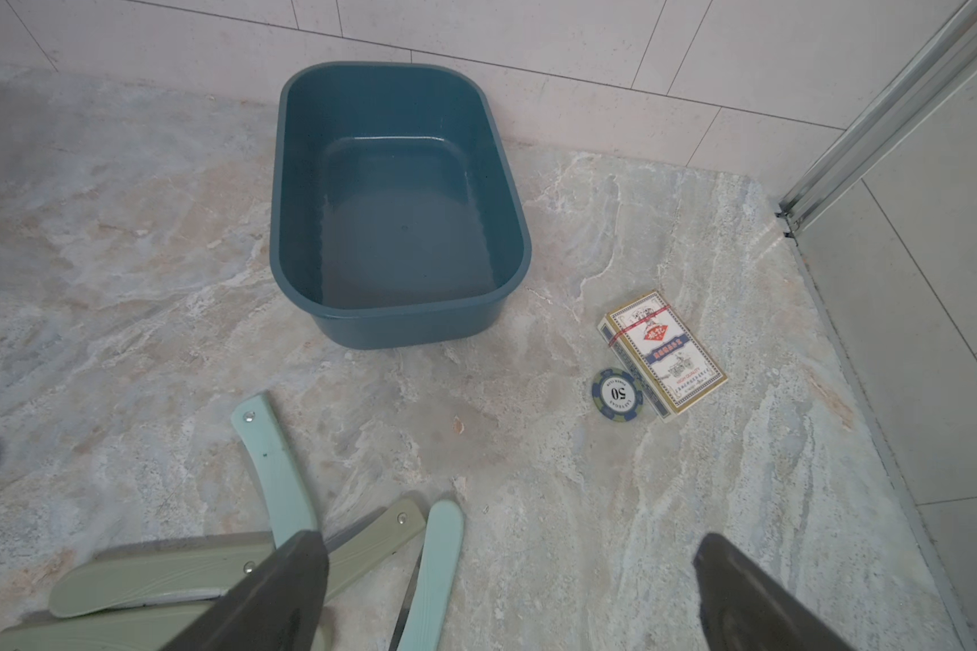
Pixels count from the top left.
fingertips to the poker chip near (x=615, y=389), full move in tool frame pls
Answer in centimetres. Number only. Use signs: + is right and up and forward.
[8.2, -8.4, 18.2]
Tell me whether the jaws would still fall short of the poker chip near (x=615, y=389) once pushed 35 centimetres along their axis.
no
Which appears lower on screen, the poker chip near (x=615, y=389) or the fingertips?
the fingertips
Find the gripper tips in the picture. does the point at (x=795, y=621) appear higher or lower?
lower
